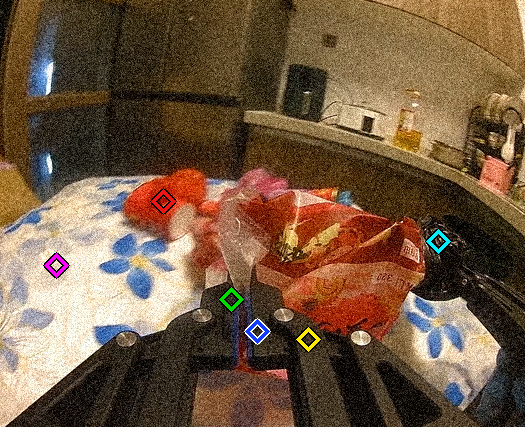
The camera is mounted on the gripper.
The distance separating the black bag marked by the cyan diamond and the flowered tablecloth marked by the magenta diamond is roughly 16 in.
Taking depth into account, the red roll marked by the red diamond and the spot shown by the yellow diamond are 11 in apart.
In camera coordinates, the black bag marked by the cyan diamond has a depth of 8 in.
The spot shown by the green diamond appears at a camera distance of 4 in.
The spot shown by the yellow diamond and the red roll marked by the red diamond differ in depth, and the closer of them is the spot shown by the yellow diamond.
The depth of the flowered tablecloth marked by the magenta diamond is 8 in.
